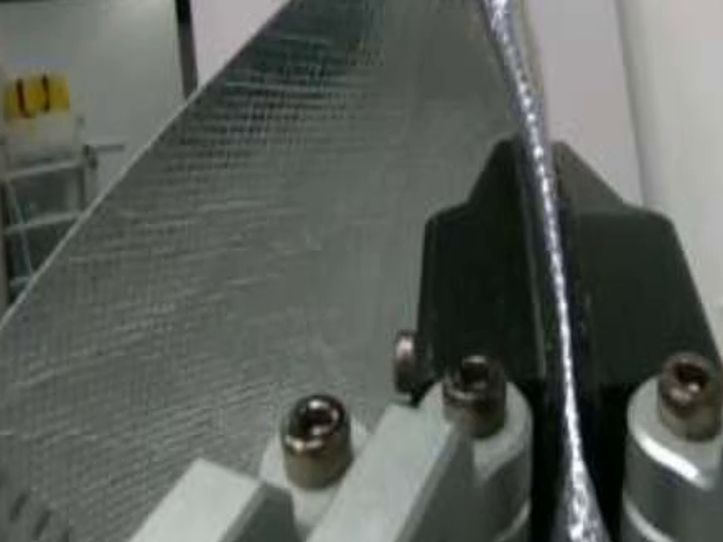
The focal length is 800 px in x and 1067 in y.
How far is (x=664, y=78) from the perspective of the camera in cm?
142.3

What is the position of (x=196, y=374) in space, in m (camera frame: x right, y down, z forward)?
(-0.036, 0.017, 0.186)

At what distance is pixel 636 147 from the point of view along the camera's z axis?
60.25 inches

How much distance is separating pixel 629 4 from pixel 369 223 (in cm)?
147.0

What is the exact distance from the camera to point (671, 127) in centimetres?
142.7

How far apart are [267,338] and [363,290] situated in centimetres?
2.3

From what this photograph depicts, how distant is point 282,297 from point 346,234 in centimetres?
1.8

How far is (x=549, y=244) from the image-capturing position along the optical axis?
4.45 inches

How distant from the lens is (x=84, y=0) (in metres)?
5.385

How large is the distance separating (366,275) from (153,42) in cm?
556.2

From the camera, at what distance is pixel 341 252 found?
0.180m

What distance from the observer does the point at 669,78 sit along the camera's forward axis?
4.640 feet

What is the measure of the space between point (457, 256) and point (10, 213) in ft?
12.477

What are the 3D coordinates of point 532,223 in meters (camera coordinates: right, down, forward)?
(0.025, -0.005, 0.116)

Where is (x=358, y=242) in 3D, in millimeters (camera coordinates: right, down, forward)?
(0, -5, 179)

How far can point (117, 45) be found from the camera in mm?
5394

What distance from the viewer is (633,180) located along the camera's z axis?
1516 mm
